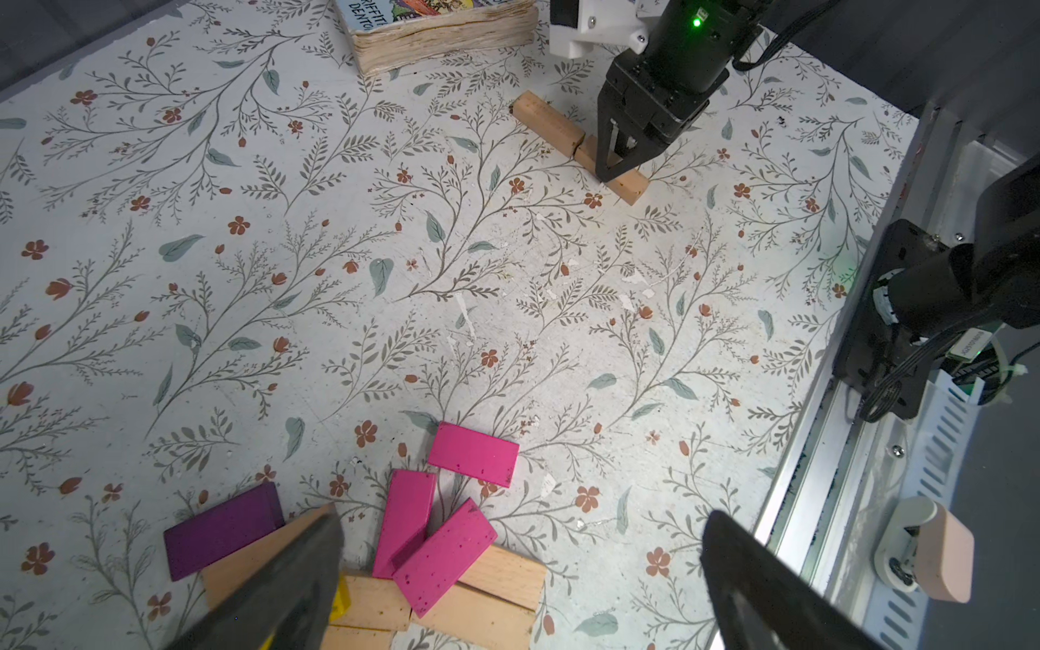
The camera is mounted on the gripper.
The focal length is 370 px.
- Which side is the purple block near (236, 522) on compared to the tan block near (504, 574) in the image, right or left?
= left
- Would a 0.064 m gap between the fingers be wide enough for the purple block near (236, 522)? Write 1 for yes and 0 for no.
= 1
